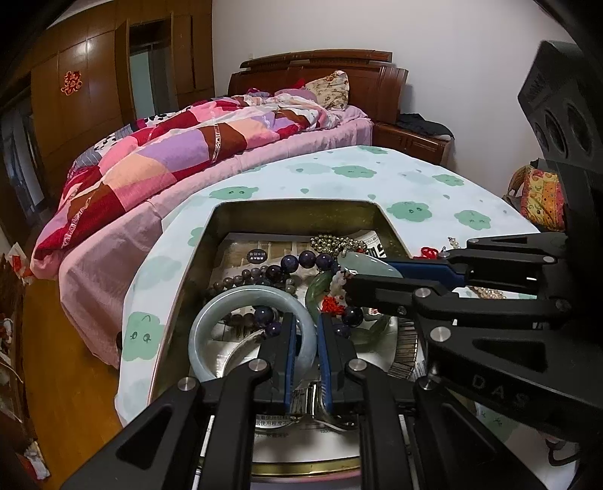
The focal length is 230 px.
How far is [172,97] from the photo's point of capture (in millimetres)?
2164

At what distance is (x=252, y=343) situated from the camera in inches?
5.59

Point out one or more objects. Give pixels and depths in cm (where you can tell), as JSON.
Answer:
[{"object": "pale green jade pendant", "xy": [371, 264], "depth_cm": 12.8}, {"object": "pale jade bangle", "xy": [241, 295]}, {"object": "open metal tin", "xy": [294, 207], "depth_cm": 20.6}, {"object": "brass bead strand", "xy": [335, 241]}]

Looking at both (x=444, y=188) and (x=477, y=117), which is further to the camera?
(x=477, y=117)

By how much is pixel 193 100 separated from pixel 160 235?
3007 mm

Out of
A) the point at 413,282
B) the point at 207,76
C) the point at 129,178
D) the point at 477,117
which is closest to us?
the point at 413,282

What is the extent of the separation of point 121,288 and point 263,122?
3.099 feet

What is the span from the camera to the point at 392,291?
4.07 inches

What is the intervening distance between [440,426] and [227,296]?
0.420 ft

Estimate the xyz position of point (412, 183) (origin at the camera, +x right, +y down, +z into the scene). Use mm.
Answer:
(174, -122, 328)

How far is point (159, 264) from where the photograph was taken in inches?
7.66

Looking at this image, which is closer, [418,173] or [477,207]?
[477,207]

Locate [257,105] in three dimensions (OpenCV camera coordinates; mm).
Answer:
(-308, -1034, 1282)

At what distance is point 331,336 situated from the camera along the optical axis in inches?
3.82

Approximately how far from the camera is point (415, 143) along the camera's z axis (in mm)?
1279

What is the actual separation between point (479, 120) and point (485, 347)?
1953mm

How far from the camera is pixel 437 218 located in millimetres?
264

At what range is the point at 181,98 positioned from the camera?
2.234 metres
